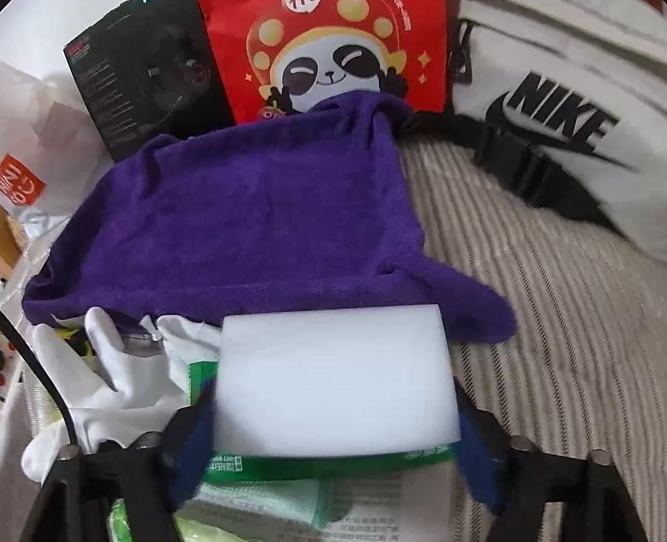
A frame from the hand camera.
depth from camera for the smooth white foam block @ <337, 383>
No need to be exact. 4 in
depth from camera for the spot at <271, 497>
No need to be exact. 4 in
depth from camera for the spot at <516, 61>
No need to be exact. 7 in
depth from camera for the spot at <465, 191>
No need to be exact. 9 in
